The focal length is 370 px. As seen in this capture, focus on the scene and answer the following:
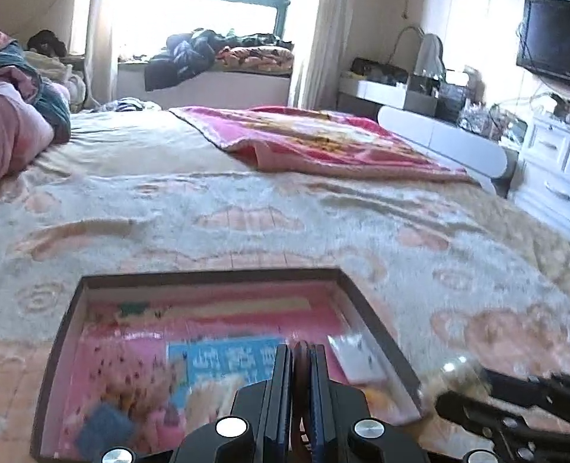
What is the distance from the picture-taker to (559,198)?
52.17 inches

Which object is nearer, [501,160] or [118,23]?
[501,160]

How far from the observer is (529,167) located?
4.858 feet

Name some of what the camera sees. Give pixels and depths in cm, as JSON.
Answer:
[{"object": "shallow dark-rimmed tray", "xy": [210, 276], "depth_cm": 39.4}, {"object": "pink blanket", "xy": [329, 141], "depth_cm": 116.0}, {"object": "white dresser", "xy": [566, 171], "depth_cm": 128.5}, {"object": "blue card", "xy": [234, 361], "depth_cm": 31.5}]

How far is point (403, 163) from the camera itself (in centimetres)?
102.1

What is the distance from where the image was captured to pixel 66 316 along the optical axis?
0.290 metres

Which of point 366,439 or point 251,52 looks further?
point 251,52

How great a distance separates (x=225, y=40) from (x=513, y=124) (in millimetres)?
2194

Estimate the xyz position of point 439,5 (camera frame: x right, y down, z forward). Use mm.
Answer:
(1167, -1813, 2282)

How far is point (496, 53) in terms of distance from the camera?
6.164 ft

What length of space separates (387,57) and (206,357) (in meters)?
3.279

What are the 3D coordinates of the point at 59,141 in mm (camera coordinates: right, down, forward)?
(-717, -304, 988)

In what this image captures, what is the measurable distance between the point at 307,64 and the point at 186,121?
1660mm

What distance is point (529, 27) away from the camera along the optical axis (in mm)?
1534

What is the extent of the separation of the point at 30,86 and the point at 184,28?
2.382 m

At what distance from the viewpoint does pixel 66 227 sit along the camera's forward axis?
49.8 centimetres

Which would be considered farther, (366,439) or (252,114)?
(252,114)

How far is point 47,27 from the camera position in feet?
6.193
